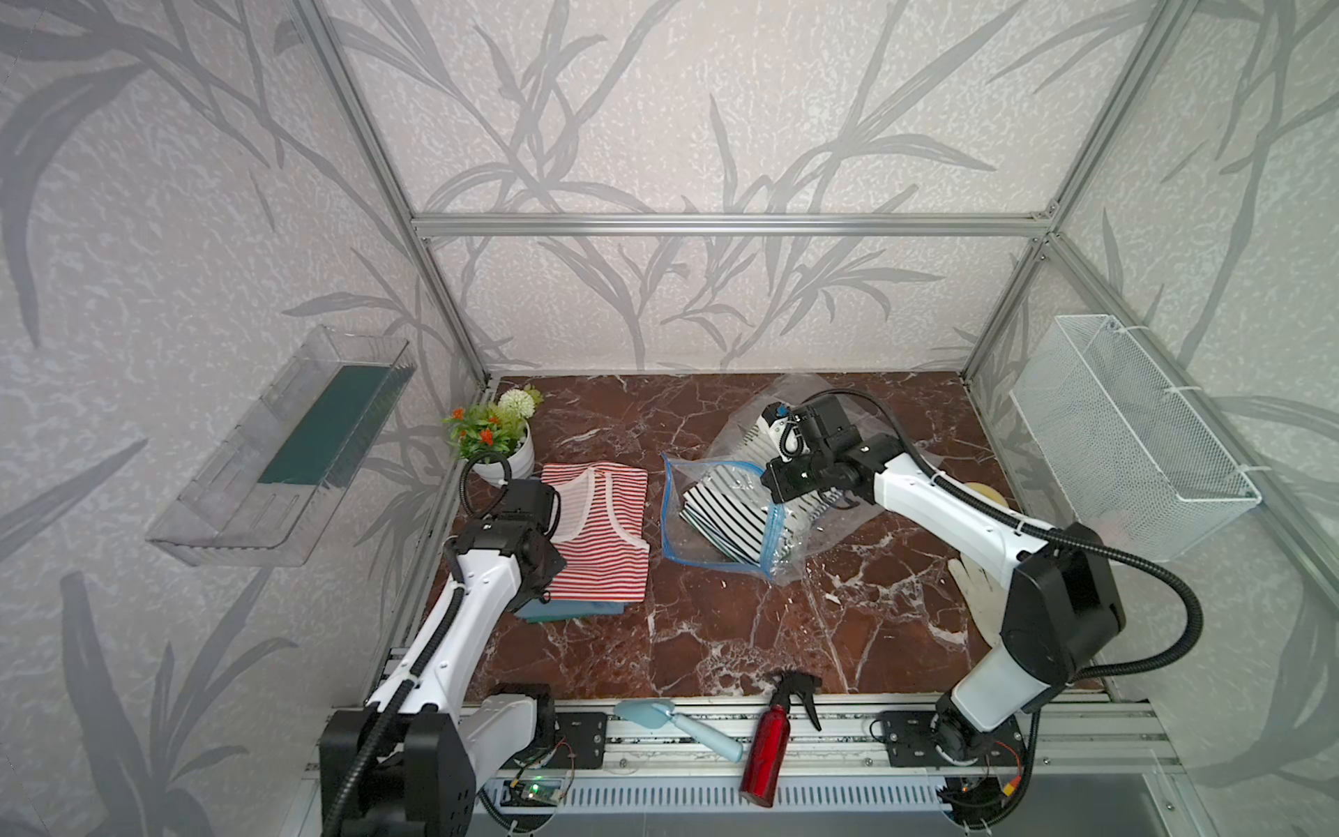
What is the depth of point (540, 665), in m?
0.82
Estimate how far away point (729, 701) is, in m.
0.80
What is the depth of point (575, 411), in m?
1.17
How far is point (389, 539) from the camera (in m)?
0.93
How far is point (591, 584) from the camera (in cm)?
85.4
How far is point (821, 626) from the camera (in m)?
0.86
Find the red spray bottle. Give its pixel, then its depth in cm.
(770, 725), 73.9 cm
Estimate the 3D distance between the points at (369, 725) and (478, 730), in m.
0.17
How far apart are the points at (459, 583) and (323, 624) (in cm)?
45.0
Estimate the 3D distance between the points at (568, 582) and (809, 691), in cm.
41.5
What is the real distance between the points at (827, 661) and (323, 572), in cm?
79.0
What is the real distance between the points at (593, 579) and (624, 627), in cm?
9.5
